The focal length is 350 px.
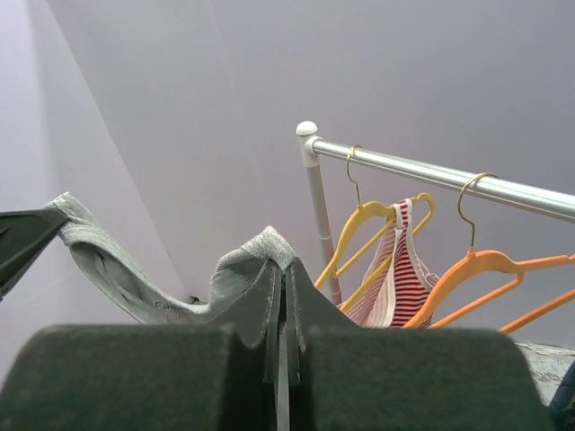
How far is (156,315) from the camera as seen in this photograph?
25.6cm

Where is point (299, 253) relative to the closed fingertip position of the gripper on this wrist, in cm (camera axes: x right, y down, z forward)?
(3.1, 6.7, 74.3)

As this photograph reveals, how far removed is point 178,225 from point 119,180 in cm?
19.9

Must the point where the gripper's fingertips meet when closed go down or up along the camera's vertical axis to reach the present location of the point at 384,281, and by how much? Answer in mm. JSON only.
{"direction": "down", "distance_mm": 78}

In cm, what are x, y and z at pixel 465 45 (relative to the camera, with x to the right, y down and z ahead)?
(27.4, -26.8, 53.6)

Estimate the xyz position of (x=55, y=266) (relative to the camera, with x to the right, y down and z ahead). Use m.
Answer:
(-0.513, 0.103, 0.771)

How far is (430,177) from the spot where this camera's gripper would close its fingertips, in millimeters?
241

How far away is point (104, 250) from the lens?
0.864 feet

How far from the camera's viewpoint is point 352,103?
65.2 cm

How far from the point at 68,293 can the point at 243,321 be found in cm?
88.2

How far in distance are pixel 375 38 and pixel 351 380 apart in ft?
2.130

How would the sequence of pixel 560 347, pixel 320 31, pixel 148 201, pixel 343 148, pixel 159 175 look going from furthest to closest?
pixel 148 201 → pixel 159 175 → pixel 560 347 → pixel 320 31 → pixel 343 148

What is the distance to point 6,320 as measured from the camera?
68.8cm

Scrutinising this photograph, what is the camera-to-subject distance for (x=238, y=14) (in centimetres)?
64.6

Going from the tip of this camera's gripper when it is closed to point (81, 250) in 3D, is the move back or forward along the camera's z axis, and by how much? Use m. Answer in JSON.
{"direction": "forward", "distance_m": 0.120}

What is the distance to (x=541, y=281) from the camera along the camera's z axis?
2.276ft

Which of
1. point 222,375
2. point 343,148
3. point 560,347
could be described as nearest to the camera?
point 222,375

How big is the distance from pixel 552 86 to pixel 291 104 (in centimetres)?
42.6

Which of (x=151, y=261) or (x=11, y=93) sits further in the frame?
(x=151, y=261)

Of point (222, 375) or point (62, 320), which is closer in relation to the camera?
point (222, 375)

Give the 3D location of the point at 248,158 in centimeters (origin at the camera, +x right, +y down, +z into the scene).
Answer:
(-8.9, -13.8, 80.2)

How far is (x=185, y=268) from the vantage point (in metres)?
1.100

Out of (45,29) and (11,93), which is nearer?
(11,93)

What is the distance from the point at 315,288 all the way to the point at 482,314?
32.53 inches

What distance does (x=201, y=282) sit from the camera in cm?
110.8

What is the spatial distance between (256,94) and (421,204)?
39.7 centimetres

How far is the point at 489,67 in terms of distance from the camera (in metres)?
0.539
